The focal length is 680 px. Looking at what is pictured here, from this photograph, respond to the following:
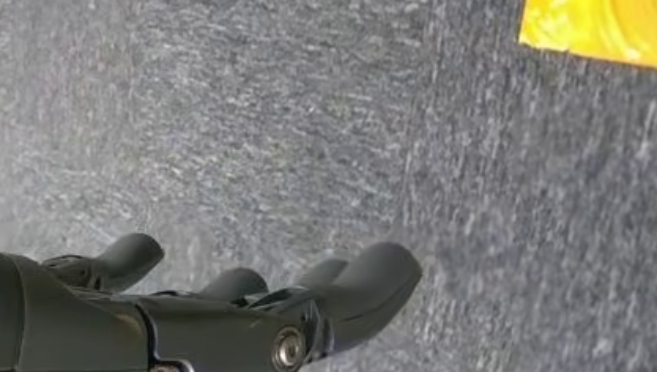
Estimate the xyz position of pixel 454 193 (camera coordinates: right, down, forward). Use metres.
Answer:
(0.077, 0.004, 0.447)

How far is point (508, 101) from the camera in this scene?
0.42 m

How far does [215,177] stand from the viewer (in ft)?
1.95

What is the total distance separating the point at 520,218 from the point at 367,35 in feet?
0.52

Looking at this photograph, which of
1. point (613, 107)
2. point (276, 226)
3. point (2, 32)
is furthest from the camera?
point (2, 32)

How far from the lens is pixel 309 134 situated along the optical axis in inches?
20.43

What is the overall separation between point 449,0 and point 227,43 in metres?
0.21

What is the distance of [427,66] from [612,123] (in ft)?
0.38

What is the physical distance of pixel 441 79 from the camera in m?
0.44

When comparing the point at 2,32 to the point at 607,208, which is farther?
the point at 2,32

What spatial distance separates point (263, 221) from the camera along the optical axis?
1.838 ft

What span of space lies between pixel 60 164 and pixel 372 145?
453 millimetres

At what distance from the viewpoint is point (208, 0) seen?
577 mm

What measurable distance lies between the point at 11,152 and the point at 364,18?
590mm

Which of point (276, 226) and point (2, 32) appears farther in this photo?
point (2, 32)

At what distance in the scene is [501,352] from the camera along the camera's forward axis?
1.440 feet

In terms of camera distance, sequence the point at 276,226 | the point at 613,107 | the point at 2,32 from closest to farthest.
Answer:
1. the point at 613,107
2. the point at 276,226
3. the point at 2,32

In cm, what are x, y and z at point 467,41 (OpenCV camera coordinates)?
(8.2, -8.8, 42.9)

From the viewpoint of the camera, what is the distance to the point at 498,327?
1.437 feet

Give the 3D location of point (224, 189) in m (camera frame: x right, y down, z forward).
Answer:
(-0.092, 0.003, 0.587)

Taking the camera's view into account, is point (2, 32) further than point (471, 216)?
Yes

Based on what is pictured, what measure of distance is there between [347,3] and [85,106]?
1.226 feet

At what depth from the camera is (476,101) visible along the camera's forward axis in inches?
16.97
